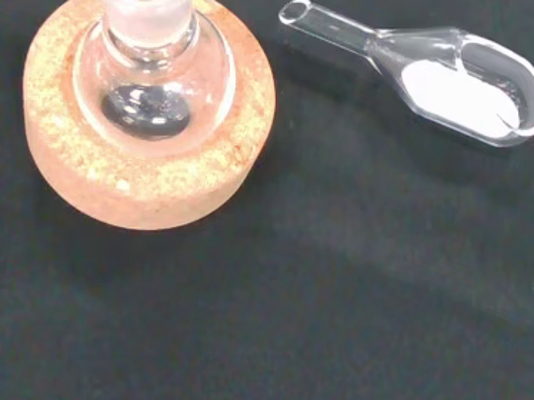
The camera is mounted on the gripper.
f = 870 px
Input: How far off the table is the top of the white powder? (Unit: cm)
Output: about 1.5 centimetres
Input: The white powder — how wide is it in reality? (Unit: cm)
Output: about 1.8 centimetres
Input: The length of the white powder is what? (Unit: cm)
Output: about 4.8 centimetres
